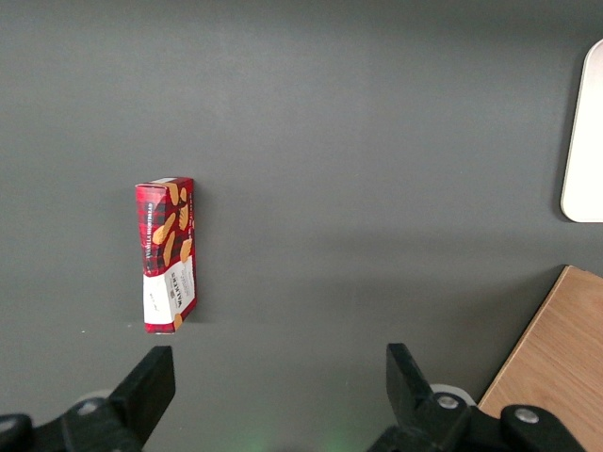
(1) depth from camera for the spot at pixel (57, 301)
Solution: 57.5 cm
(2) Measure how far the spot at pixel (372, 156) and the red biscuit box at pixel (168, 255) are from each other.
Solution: 32.0 cm
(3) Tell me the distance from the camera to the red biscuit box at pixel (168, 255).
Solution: 49.3 cm
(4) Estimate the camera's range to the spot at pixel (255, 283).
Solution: 57.7 cm
